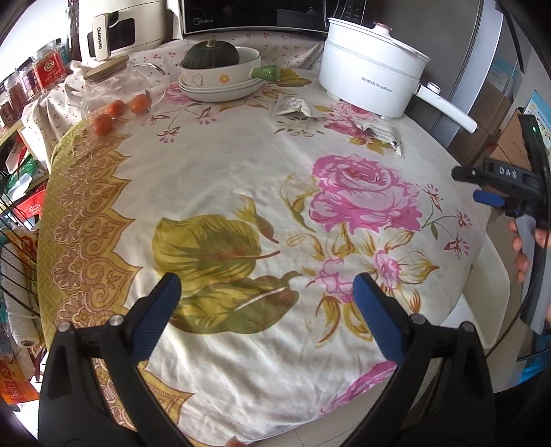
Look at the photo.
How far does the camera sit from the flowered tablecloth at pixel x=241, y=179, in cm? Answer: 23.8 cm
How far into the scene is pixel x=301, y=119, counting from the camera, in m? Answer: 0.315 m
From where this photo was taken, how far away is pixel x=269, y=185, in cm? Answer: 23.7 cm
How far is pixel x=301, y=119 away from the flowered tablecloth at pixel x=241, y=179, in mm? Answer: 163 mm
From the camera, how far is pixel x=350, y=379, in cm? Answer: 12.9 cm
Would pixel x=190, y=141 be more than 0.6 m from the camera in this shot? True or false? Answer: false
